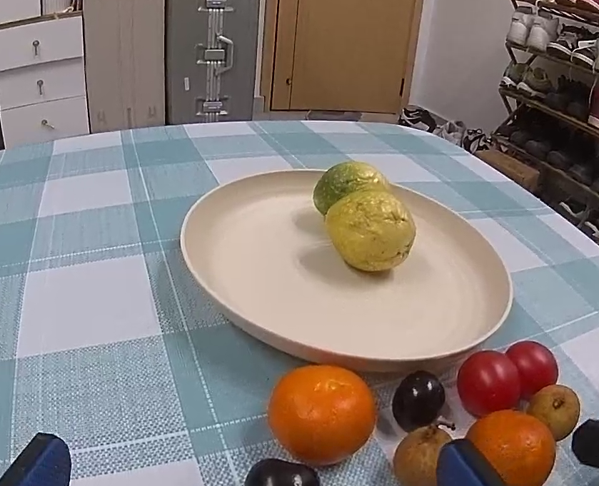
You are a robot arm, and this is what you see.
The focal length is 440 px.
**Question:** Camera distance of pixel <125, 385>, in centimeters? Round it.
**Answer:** Roughly 18 centimeters

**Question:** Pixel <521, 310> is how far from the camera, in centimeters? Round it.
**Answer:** Roughly 27 centimeters

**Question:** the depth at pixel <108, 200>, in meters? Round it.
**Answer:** Roughly 0.33 meters

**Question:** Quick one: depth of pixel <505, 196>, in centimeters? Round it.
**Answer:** Roughly 44 centimeters

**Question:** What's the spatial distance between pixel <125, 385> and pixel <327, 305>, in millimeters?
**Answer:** Roughly 115 millimeters

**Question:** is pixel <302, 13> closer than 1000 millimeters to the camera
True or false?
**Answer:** False

